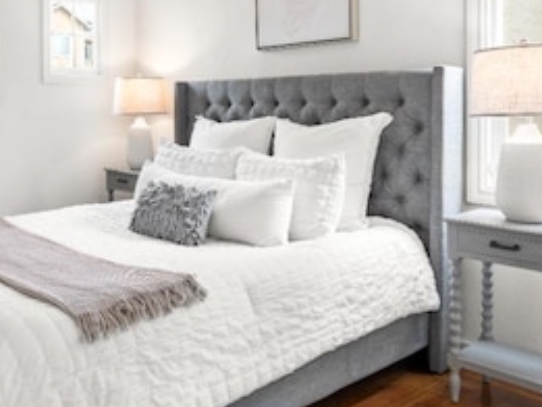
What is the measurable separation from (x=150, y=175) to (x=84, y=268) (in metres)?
1.16

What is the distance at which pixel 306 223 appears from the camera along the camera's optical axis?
2.95 m

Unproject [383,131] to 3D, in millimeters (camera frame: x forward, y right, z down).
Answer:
(3344, 517, -365)

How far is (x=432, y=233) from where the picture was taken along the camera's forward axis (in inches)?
126

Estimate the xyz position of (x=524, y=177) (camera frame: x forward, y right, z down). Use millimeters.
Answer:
(2786, 936, -124)

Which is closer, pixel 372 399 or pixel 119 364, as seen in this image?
pixel 119 364

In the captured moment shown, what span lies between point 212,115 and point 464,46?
1.55 meters

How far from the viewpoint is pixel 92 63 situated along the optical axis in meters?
4.62

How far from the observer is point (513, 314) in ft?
10.8

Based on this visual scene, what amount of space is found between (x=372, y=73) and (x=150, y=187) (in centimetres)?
126

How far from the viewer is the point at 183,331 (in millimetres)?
2103

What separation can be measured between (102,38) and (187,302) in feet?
10.1

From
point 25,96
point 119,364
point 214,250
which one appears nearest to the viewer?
point 119,364

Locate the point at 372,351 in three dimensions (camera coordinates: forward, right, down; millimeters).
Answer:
(2942, 379, 583)

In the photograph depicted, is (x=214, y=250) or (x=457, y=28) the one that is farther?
(x=457, y=28)

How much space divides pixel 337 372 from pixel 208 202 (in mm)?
821

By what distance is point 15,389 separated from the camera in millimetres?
1681

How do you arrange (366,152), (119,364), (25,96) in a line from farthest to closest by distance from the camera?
(25,96) > (366,152) > (119,364)

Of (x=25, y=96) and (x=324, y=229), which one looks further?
(x=25, y=96)

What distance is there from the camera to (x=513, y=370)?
289 cm

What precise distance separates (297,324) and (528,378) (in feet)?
3.03

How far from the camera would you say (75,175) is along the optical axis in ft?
15.0

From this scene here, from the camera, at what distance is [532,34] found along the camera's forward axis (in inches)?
125
